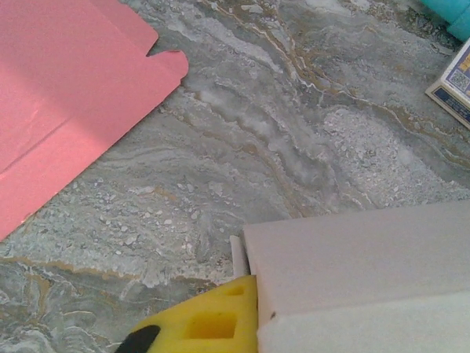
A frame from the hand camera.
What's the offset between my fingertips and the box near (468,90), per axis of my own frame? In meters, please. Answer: right 0.154 m, up 0.033 m and forward 0.163 m
